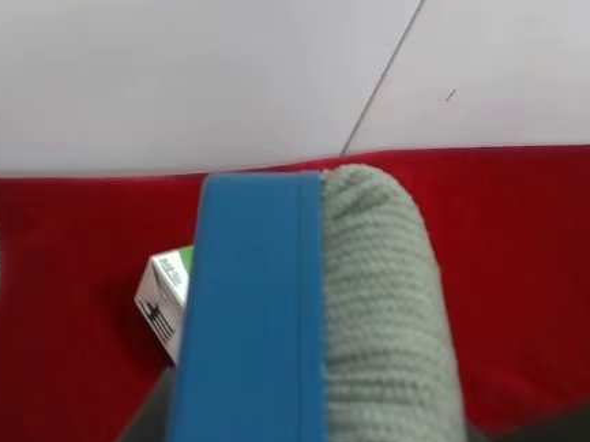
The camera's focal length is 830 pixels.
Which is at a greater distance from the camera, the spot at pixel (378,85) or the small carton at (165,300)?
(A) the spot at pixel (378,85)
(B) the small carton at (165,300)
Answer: (A)
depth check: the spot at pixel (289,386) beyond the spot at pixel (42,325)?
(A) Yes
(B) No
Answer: (B)
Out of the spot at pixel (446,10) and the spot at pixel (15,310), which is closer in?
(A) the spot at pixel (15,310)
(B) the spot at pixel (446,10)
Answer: (A)
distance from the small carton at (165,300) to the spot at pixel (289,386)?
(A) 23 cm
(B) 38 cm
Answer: (B)
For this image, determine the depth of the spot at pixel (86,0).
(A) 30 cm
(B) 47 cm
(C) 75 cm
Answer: (B)
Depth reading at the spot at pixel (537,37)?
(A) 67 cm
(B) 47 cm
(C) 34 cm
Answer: (A)
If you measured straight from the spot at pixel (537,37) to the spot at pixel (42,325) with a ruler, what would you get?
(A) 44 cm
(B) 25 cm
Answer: (A)
